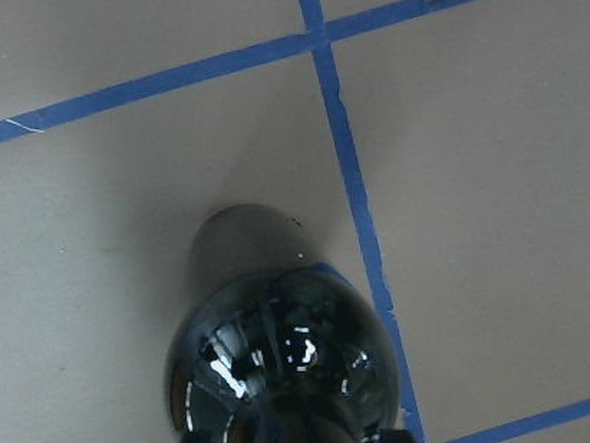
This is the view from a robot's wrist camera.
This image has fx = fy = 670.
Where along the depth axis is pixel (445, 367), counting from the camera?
roughly 376 millimeters
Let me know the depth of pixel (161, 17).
roughly 321 millimeters
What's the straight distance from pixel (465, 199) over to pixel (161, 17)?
roughly 181 millimeters
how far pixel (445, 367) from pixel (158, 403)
roughly 160 millimeters
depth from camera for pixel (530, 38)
roughly 348 millimeters
